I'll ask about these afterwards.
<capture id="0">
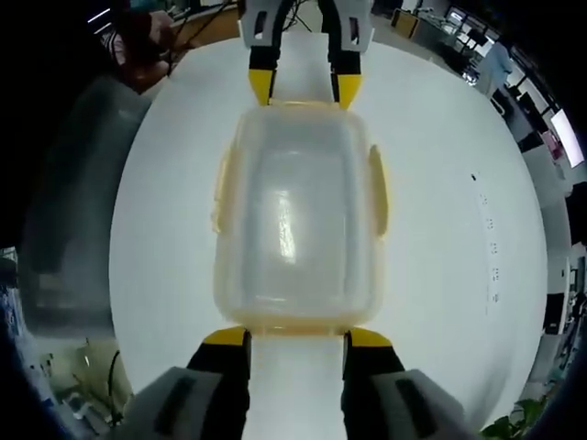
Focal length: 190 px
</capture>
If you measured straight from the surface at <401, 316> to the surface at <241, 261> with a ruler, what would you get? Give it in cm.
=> 17.8 centimeters
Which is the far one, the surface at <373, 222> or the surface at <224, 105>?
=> the surface at <224, 105>
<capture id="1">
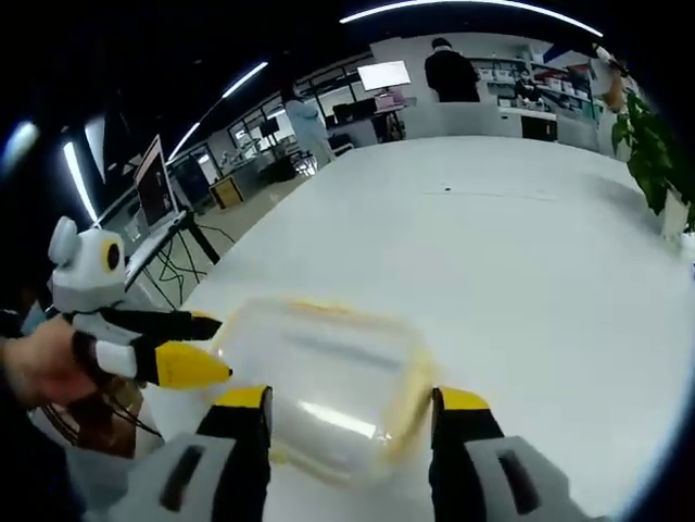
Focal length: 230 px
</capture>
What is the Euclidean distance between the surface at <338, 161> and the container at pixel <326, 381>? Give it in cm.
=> 90.3 centimeters
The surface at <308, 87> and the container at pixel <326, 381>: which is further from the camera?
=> the surface at <308, 87>
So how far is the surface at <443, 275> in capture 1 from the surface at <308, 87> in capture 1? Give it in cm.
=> 534.5 centimeters
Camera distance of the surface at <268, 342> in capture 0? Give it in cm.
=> 17.0 centimeters
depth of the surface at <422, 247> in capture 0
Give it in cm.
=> 19.2 centimeters
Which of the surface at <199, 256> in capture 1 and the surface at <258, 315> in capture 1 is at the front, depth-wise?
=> the surface at <258, 315> in capture 1
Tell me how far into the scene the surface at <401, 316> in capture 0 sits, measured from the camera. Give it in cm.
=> 17.6 centimeters
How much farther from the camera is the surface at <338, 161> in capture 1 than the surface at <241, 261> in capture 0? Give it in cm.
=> 71.6 centimeters
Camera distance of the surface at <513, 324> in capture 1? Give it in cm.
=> 17.3 centimeters
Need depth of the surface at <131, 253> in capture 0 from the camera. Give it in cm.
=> 18.3 centimeters
